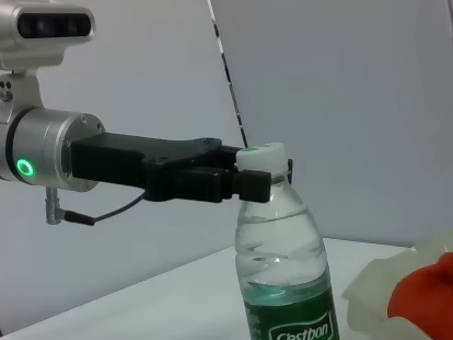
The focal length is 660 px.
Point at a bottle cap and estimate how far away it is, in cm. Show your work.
Position in the image: (268, 158)
Edges: (236, 159), (287, 159)
Span in the image = 287 - 236 = 51 px
Physical span ≈ 3.2 cm
Distance = focal length × physical span / span in the image = 660 × 3.2 / 51 = 41.4 cm
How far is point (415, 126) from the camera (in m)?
0.685
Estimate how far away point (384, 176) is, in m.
0.749
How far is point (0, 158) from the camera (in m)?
0.453
